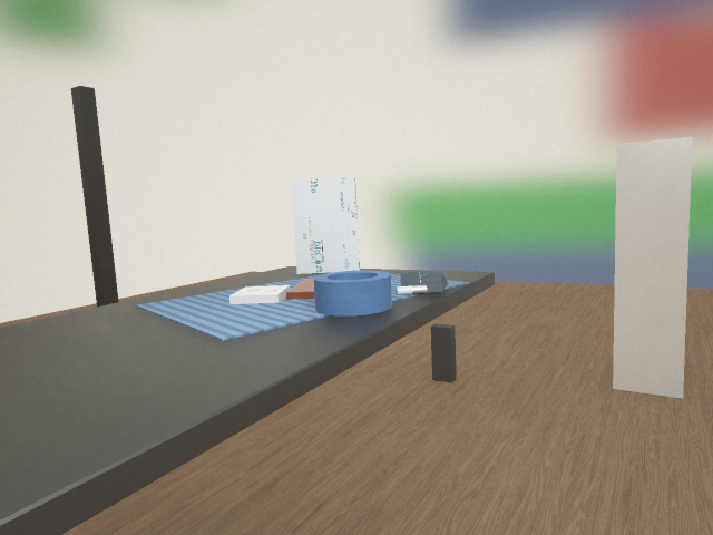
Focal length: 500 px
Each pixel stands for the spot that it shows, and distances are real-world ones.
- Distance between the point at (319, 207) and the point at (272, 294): 14.9 inches
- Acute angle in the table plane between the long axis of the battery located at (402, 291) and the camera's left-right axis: 5 deg
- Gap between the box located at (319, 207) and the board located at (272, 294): 10.3 inches
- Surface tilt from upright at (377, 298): 0 deg
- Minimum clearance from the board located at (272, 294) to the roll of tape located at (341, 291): 3.3 inches
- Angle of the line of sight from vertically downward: 83 deg
